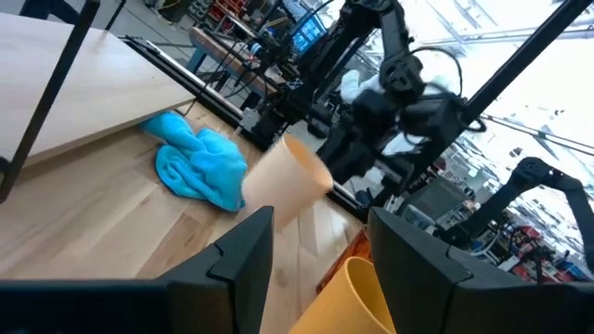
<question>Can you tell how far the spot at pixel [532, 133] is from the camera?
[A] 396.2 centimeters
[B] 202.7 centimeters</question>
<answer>[A] 396.2 centimeters</answer>
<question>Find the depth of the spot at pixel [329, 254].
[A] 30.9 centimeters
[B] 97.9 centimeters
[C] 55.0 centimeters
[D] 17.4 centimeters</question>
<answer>[C] 55.0 centimeters</answer>
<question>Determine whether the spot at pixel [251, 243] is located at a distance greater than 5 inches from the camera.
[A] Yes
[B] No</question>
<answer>[B] No</answer>
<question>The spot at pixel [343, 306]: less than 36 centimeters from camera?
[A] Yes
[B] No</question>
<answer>[A] Yes</answer>
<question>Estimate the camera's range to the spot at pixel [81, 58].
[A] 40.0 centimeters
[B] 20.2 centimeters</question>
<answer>[A] 40.0 centimeters</answer>
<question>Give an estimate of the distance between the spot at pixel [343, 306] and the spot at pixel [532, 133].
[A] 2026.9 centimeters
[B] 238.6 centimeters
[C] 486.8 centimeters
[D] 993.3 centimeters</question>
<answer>[C] 486.8 centimeters</answer>
